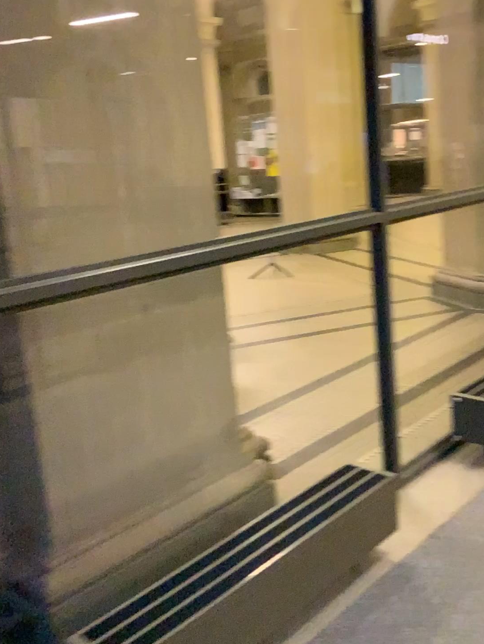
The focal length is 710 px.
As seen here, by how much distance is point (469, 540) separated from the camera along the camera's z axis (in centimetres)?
251

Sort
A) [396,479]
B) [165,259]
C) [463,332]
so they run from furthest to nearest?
1. [463,332]
2. [396,479]
3. [165,259]

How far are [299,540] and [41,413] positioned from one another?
2.92ft

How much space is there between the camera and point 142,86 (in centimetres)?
239

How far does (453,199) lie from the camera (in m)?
3.16

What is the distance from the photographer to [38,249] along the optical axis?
7.10ft

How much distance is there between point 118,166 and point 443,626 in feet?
5.71

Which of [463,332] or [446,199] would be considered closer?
[446,199]

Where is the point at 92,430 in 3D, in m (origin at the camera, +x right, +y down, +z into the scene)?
(-0.50, 0.36, 2.40)

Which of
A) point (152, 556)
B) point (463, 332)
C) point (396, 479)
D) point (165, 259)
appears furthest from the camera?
point (463, 332)

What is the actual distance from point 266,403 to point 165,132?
6.43 feet

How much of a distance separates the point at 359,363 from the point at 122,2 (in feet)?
9.86

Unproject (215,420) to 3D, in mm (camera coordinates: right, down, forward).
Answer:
(-102, 386, 2825)

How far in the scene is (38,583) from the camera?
7.31ft

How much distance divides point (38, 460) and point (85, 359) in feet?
1.12

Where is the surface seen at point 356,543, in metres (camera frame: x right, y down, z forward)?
(0.40, 0.77, 2.51)

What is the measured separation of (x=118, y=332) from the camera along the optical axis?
242 cm

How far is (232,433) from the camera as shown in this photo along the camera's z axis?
3.00m

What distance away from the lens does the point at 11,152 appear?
2.07 meters

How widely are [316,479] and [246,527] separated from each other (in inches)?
38.6

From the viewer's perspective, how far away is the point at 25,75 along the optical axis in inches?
81.4

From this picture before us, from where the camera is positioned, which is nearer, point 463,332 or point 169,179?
point 169,179
